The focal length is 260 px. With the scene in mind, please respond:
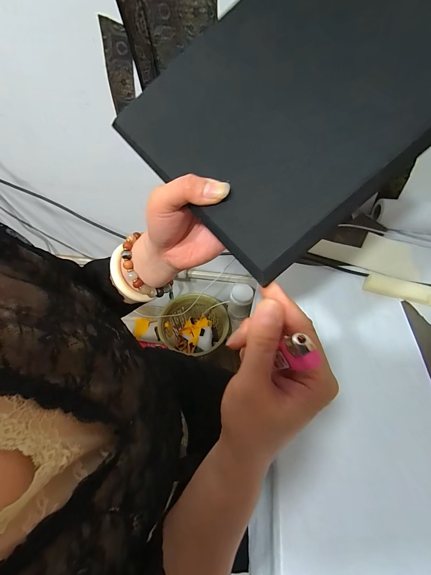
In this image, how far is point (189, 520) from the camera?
0.214 m

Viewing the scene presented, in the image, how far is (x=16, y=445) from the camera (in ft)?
0.539

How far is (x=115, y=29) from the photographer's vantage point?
433 mm

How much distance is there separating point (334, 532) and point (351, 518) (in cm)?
2.7

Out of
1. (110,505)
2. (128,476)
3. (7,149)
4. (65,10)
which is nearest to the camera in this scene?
(110,505)

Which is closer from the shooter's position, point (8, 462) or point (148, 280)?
point (8, 462)

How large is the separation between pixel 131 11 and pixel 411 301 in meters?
0.663

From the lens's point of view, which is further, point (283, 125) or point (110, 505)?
point (283, 125)

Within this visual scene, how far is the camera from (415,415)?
37.8 cm

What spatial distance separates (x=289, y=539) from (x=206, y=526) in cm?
17.6

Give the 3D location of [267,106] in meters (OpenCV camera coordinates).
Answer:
(0.064, -0.224, 0.337)

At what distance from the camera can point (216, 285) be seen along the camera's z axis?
1033 millimetres

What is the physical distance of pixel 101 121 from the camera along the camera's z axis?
2.209 feet

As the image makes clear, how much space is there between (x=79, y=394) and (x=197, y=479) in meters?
0.130

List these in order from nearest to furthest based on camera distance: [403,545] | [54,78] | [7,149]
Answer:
[403,545], [54,78], [7,149]

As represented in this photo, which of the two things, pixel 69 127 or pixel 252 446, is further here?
pixel 69 127

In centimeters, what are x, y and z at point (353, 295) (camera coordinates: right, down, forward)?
(26.1, 1.7, 49.5)

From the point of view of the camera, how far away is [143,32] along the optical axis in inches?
16.80

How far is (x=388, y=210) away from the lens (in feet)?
1.909

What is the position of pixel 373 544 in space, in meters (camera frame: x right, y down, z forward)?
(0.184, 0.300, 0.292)

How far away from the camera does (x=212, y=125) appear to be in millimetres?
343

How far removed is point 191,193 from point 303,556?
0.416 m

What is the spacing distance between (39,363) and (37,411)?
3.5 cm
